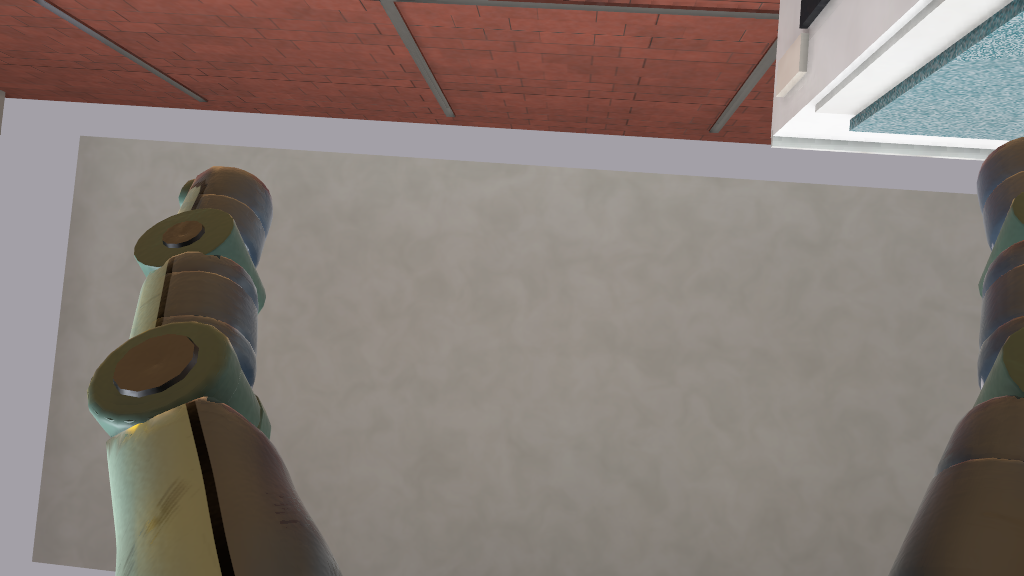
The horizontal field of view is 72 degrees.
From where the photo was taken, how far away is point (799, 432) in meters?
6.685

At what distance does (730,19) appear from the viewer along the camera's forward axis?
3454 mm

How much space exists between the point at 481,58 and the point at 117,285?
511.2 cm

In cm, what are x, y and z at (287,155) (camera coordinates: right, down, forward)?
(-228.9, -135.1, 722.3)

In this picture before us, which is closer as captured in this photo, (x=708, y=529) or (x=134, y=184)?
(x=708, y=529)

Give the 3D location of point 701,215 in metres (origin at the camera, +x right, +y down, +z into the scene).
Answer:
(1.836, -0.702, 6.863)

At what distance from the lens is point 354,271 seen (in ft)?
23.309

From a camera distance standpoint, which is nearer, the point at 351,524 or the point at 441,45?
the point at 441,45

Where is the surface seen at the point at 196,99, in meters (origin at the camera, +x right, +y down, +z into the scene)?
(-2.494, -1.490, 5.600)

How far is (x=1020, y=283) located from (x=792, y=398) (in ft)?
23.665

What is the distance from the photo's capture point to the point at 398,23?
12.440 ft

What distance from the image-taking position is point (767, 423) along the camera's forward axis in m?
6.712

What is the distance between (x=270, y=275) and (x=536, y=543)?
12.276 feet

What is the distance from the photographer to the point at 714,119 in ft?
16.592

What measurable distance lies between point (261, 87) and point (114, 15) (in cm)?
122.6

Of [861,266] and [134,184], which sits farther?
[134,184]

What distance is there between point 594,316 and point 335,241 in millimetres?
2697

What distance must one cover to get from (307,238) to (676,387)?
394.2cm

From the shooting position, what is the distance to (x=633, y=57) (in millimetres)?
4037

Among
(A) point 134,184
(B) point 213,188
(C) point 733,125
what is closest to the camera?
(B) point 213,188

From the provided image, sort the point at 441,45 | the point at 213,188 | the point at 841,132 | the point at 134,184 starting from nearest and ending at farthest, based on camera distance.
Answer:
the point at 213,188 → the point at 841,132 → the point at 441,45 → the point at 134,184

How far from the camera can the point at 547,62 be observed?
4.225m

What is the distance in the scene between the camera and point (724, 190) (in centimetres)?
685.9
